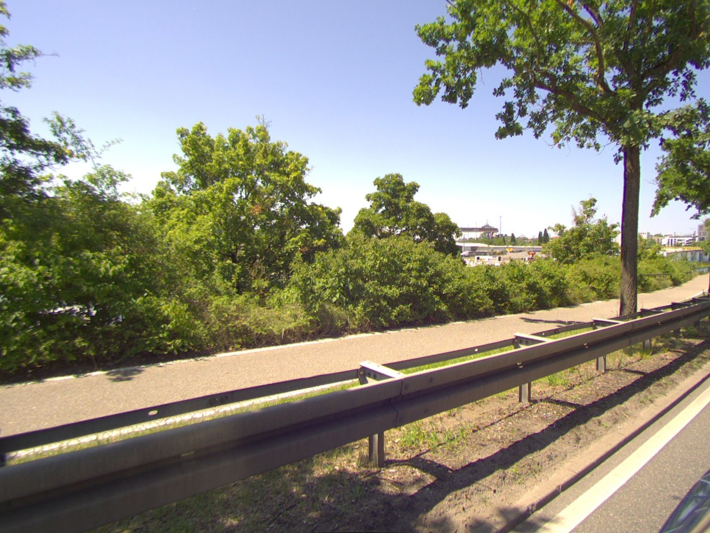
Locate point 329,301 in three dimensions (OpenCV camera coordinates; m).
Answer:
(-0.43, 0.59, 7.67)

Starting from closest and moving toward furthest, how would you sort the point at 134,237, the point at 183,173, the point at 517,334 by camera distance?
the point at 134,237, the point at 517,334, the point at 183,173

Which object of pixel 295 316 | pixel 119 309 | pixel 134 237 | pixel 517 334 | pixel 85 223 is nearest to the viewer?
pixel 119 309

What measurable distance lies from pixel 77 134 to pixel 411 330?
594cm

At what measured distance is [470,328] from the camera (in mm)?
8352

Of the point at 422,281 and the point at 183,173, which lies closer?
the point at 422,281

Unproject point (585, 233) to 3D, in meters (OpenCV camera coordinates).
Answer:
(13.34, -1.84, 25.29)

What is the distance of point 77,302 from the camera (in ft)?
20.1

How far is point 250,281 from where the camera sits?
8584 millimetres

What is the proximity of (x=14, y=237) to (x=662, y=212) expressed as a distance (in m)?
19.0

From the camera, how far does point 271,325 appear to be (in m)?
6.50

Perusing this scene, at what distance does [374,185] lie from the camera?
18.6 m

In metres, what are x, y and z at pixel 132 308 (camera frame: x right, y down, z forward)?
(-2.71, 0.50, 5.41)

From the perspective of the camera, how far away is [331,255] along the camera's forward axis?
27.3ft

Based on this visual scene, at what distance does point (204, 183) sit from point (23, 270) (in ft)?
21.7

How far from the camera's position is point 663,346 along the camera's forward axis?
6.98 meters

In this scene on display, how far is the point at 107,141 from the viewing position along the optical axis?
6515 mm

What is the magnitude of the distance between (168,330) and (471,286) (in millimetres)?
7043

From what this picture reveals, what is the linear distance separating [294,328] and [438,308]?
3588 millimetres

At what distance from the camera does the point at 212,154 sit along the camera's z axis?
8.79 meters

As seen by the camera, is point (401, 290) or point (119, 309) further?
point (401, 290)

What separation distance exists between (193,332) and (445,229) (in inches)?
567

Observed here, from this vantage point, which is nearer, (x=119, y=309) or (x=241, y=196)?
(x=119, y=309)
